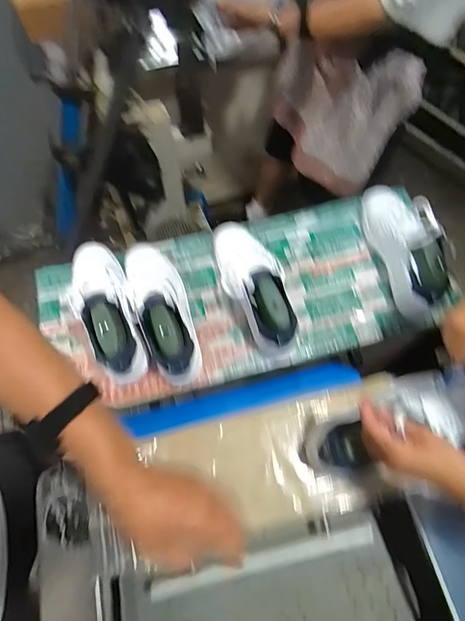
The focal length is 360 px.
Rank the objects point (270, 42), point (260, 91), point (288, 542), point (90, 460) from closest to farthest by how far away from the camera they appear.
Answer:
point (90, 460) → point (288, 542) → point (270, 42) → point (260, 91)

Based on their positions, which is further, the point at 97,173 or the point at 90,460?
the point at 97,173

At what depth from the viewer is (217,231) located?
2.445 feet

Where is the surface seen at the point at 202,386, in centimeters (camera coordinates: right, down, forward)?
(-5.4, 13.9, 66.7)

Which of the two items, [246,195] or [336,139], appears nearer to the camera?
[336,139]

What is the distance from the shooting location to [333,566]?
542mm

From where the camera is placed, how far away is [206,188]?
151.3cm

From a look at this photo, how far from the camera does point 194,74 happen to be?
1042 mm

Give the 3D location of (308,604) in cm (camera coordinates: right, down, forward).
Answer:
(10.7, 41.6, 51.4)

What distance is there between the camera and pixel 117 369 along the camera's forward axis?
58.6 centimetres

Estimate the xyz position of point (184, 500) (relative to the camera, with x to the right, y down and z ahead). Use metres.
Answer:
(-0.048, 0.191, 0.366)

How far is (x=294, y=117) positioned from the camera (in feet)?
3.349

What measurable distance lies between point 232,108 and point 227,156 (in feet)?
0.664

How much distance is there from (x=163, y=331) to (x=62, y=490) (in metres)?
0.273

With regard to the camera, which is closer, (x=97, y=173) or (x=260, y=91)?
(x=97, y=173)

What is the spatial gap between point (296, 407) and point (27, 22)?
38.96 inches

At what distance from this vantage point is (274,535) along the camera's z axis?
1.675ft

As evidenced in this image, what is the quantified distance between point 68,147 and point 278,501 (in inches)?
34.36

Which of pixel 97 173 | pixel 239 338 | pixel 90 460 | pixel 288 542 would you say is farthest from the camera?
pixel 97 173

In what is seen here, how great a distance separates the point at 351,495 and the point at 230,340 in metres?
0.325

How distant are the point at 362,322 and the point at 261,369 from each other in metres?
0.221

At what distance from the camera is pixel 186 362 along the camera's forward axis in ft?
1.994

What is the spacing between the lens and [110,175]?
2.972 feet
